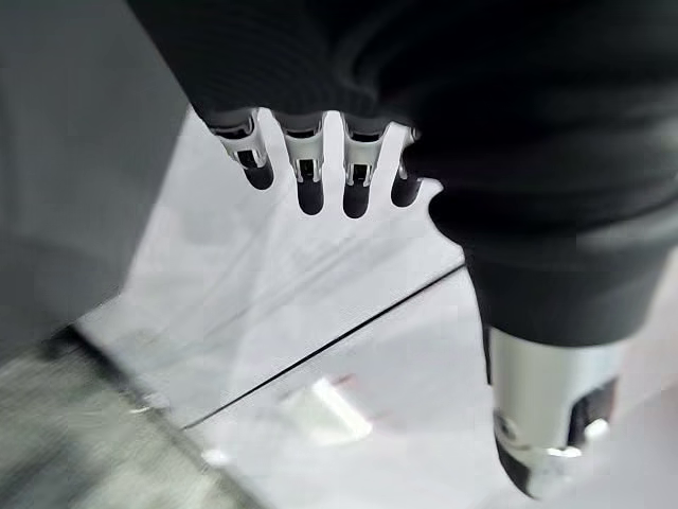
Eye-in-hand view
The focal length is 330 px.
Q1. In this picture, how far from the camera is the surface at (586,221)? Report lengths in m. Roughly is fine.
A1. 0.06 meters

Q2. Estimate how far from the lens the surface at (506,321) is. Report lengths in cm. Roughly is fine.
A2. 8 centimeters

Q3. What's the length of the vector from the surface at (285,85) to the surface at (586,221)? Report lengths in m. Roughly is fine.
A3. 0.07 meters

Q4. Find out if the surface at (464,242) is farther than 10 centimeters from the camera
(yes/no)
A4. no

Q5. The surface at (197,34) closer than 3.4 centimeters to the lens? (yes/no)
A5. no

